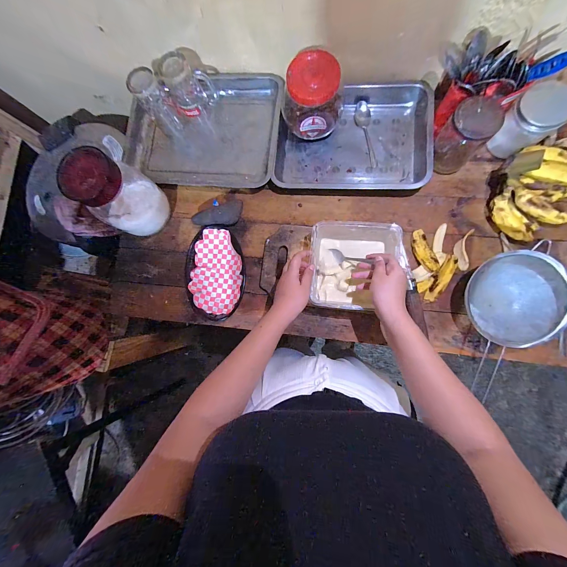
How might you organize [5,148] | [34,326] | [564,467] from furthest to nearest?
1. [564,467]
2. [5,148]
3. [34,326]

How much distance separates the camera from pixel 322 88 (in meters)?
0.501

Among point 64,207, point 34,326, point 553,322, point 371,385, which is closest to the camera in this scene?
point 371,385

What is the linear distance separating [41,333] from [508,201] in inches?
40.42

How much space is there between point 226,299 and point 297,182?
0.328 meters

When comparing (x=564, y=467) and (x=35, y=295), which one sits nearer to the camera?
(x=35, y=295)

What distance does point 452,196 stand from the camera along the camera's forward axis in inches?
22.33

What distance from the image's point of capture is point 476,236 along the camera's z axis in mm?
545

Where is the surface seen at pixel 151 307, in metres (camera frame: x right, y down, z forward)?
(-0.319, 0.058, 0.619)

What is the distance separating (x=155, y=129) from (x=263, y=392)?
70.0 centimetres

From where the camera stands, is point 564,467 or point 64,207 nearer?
point 64,207

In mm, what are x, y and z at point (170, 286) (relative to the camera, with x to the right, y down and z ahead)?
(-276, 8, 627)

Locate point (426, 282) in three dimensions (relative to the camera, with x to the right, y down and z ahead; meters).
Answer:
(0.308, -0.003, 0.554)

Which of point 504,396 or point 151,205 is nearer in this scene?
point 151,205

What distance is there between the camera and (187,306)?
631mm

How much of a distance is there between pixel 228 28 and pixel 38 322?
751 millimetres

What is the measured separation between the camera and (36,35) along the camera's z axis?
0.825 m

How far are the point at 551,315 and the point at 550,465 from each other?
1.213 metres

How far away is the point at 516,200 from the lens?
514 mm

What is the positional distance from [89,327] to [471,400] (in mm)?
867

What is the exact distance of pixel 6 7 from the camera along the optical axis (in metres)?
0.751

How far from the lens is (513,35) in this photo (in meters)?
0.456

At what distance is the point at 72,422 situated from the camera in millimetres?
1121
